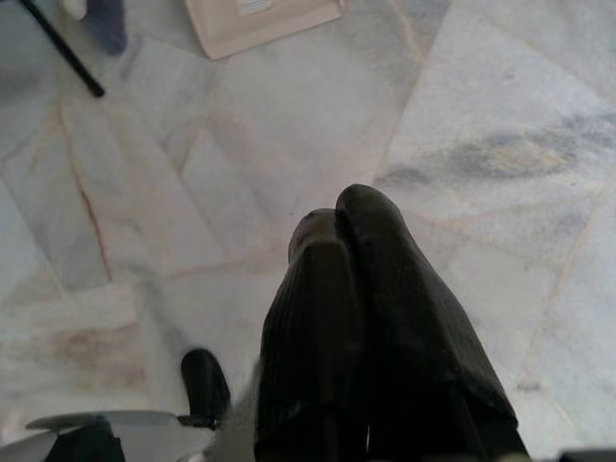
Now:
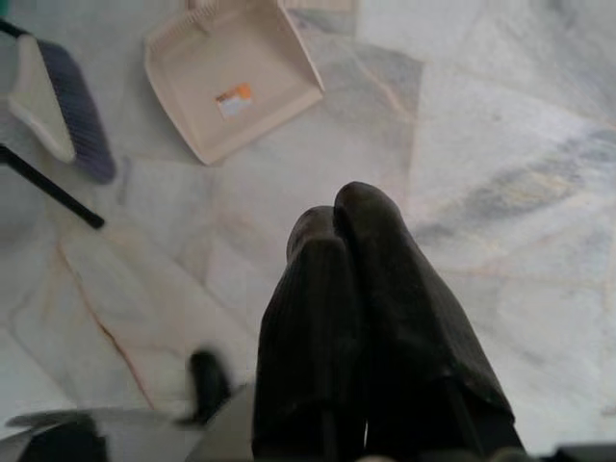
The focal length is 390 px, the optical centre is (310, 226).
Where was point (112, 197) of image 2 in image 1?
[117, 70]
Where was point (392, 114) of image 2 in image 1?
[404, 48]
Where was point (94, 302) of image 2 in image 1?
[79, 165]
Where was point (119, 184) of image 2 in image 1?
[126, 59]
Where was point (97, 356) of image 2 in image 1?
[71, 214]
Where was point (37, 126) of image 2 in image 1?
out of view
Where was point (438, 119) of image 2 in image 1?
[448, 65]
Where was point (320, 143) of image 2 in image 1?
[324, 62]
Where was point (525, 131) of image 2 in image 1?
[533, 97]
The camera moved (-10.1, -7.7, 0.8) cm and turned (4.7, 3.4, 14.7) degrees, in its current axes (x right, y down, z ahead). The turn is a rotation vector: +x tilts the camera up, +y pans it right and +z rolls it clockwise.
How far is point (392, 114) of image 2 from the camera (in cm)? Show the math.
In image 1: (404, 48)
Lens distortion: small
Corrected for the turn = (404, 48) rotated by (-4.7, -3.4, -14.7) degrees = (335, 72)
Shift in x = 335 − 392 = -57 px
Pixels from centre = 335 − 310 = 25 px
Depth = (focal length × move right − pixels from centre × move ahead) ÷ shift = (390 × (-10.1) − 25 × 0.8) ÷ (-57) = (-3939 − 20) ÷ (-57) = -3959 ÷ (-57) = 69.5 cm
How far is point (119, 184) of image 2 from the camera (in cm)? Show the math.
In image 1: (126, 59)
Lens distortion: small
Corrected for the turn = (126, 59) rotated by (-4.7, -3.4, -14.7) degrees = (69, 145)
Shift in x = 69 − 119 = -50 px
Pixels from centre = 69 − 310 = -241 px
Depth = (focal length × move right − pixels from centre × move ahead) ÷ shift = (390 × (-10.1) − (-241) × 0.8) ÷ (-50) = (-3939 − (-192.8)) ÷ (-50) = -3746.2 ÷ (-50) = 74.9 cm
